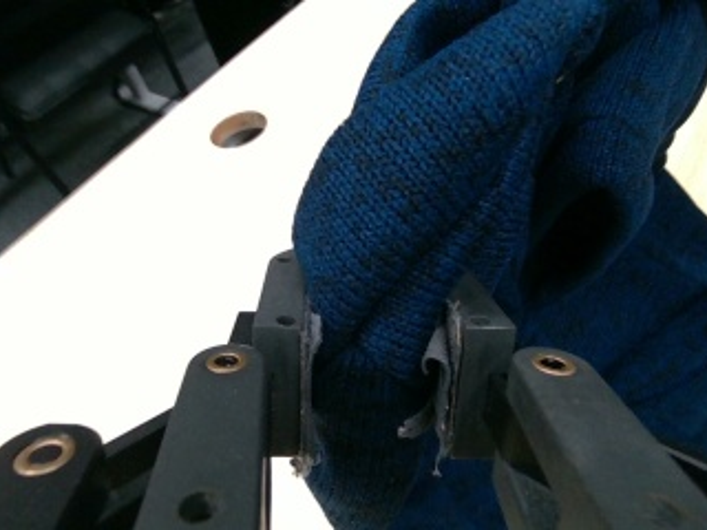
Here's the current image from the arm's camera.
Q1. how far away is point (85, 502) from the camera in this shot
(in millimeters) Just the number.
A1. 52

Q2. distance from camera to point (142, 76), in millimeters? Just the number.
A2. 1745

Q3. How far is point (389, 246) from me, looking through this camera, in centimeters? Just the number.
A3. 8.2

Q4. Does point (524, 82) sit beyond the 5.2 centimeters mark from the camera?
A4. yes

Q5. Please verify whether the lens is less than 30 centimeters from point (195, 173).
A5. no

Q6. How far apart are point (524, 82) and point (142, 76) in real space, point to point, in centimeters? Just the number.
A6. 196.4

